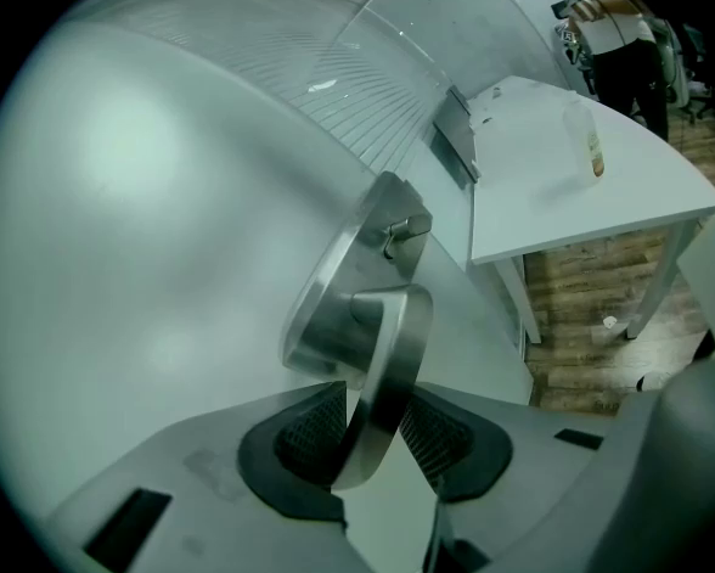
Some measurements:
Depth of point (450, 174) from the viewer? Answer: 0.482 m.
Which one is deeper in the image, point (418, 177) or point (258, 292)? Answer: Point (418, 177).
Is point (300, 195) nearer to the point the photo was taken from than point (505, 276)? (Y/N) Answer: Y.
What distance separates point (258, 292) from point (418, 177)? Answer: 0.404 m.
